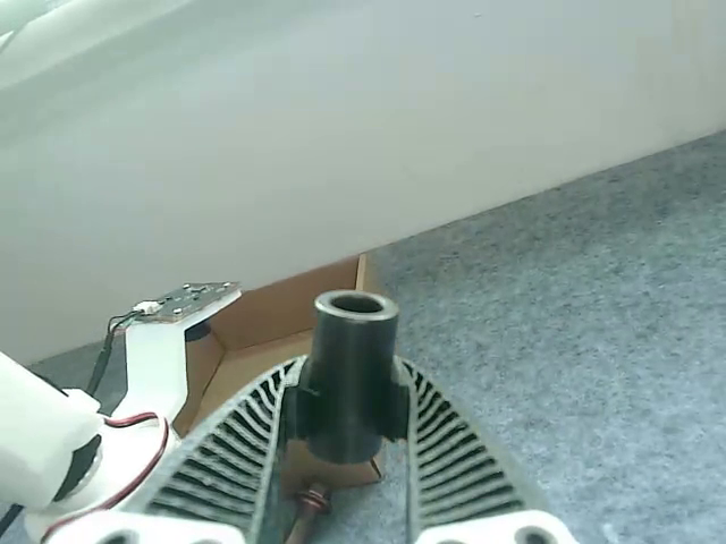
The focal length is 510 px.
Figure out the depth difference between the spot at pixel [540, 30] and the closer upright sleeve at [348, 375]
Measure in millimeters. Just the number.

272

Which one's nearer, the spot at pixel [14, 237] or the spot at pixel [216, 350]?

spot at pixel [216, 350]

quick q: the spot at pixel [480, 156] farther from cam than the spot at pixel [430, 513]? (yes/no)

yes

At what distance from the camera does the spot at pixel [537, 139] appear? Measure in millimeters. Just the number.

424

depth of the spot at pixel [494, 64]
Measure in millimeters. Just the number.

395

